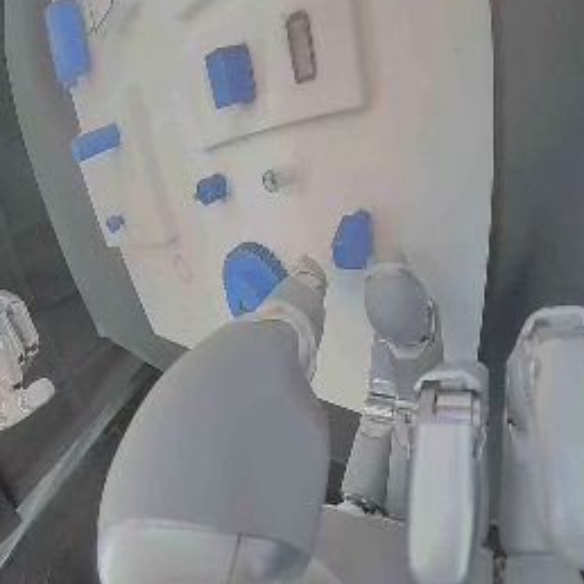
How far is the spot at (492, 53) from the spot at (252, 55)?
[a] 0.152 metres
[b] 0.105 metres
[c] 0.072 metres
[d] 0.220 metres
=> b
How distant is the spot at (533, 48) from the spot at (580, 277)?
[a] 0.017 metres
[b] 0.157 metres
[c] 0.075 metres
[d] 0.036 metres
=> c
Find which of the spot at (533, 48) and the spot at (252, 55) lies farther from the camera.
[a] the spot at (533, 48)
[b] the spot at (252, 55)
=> b
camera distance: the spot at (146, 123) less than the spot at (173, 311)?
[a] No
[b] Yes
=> b
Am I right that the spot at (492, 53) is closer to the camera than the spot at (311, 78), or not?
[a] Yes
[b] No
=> a
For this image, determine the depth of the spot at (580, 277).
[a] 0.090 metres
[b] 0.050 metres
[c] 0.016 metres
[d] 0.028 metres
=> a
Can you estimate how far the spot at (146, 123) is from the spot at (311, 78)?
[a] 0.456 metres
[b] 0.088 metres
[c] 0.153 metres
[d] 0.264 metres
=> c
